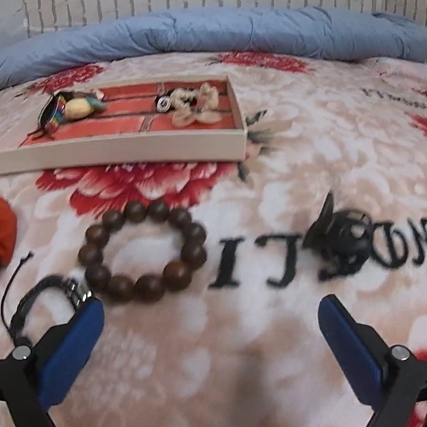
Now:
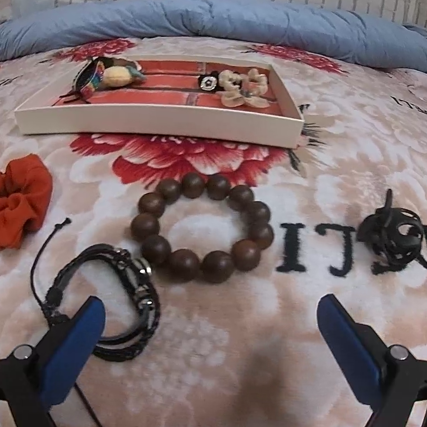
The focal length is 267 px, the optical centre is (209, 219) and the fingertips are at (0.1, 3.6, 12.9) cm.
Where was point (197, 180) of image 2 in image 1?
[137, 207]
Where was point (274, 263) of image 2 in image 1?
[207, 280]
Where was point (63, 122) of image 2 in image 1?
[29, 161]
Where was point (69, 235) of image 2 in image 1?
[32, 267]
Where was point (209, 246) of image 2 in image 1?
[147, 268]
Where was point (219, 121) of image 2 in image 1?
[165, 145]
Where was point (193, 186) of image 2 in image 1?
[134, 213]
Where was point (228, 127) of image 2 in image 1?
[174, 149]
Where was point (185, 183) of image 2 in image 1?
[127, 211]
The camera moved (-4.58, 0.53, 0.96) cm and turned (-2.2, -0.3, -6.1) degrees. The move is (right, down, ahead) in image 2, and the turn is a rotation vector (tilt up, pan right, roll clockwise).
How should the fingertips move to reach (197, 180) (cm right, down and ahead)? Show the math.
In image 1: (137, 207)
Lens distortion: small
Without the rotation = (137, 207) rotated by (2.2, 0.3, 6.1) degrees = (141, 189)
Parallax in x = 141 - 197 = -56 px
Pixels from centre = 141 - 209 = -68 px
Depth = (focal length · move right - pixels from centre · move ahead) / parallax = (267 · (-4.58) - (-68) · 0.96) / (-56) = (-1222.86 - (-65.28)) / (-56) = -1157.58 / (-56) = 20.7 cm
Right of the camera = (x - centre x) · depth / focal length = (197 - 209) · 20.7 / 267 = -0.9 cm
Down from the camera = (y - centre y) · depth / focal length = (180 - 219) · 20.7 / 267 = -3.0 cm
From the fingertips = (right, down, depth) - fingertips = (-0.9, -3.0, 20.7) - (0.1, 3.6, 12.9) = (-1.0, -6.6, 7.8) cm
Between the fingers? no
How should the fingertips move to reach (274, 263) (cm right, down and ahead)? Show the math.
In image 1: (207, 280)
Lens distortion: small
Without the rotation = (207, 280) rotated by (2.2, 0.3, 6.1) degrees = (203, 269)
Parallax in x = 203 - 274 = -71 px
Pixels from centre = 203 - 209 = -6 px
Depth = (focal length · move right - pixels from centre · move ahead) / parallax = (267 · (-4.58) - (-6) · 0.96) / (-71) = (-1222.86 - (-5.76)) / (-71) = -1217.1 / (-71) = 17.1 cm
Right of the camera = (x - centre x) · depth / focal length = (274 - 209) · 17.1 / 267 = 4.2 cm
Down from the camera = (y - centre y) · depth / focal length = (263 - 219) · 17.1 / 267 = 2.8 cm
From the fingertips = (right, down, depth) - fingertips = (4.2, 2.8, 17.1) - (0.1, 3.6, 12.9) = (4.1, -0.8, 4.2) cm
Between the fingers? no
